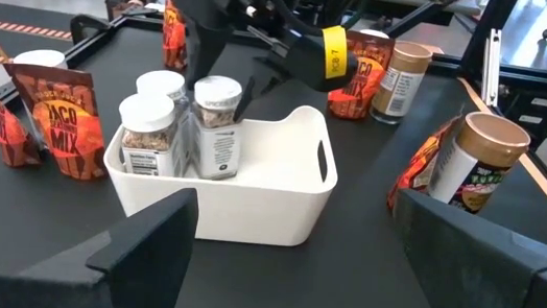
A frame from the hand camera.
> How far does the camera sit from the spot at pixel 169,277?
8.5 centimeters
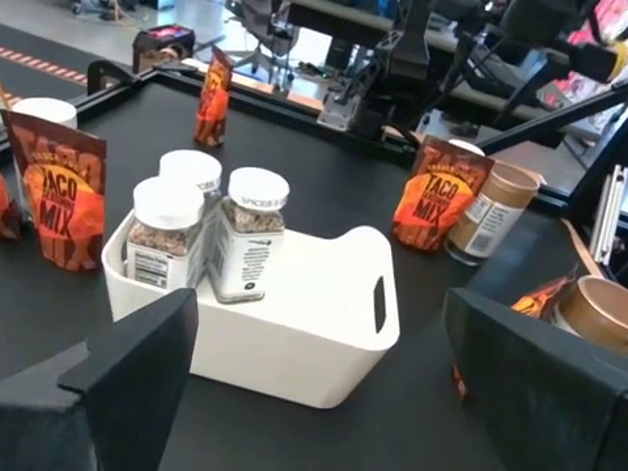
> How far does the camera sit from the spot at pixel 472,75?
99.3 centimeters
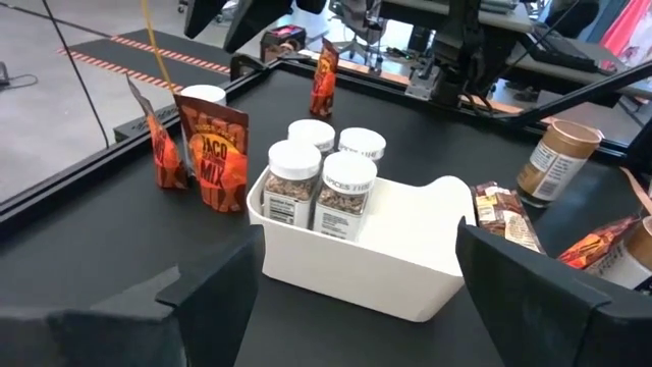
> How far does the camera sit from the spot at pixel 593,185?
54.4 centimeters
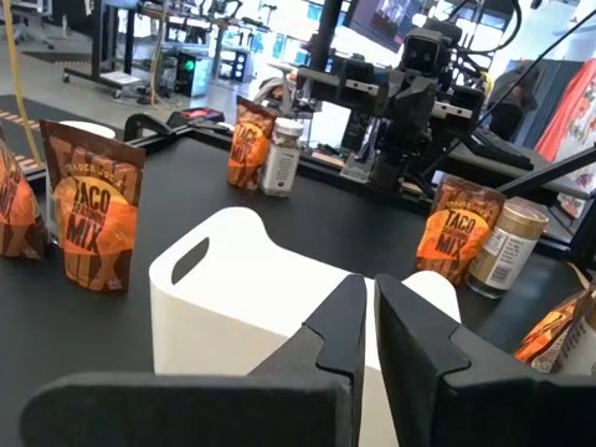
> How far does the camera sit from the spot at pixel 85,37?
526.5 centimeters
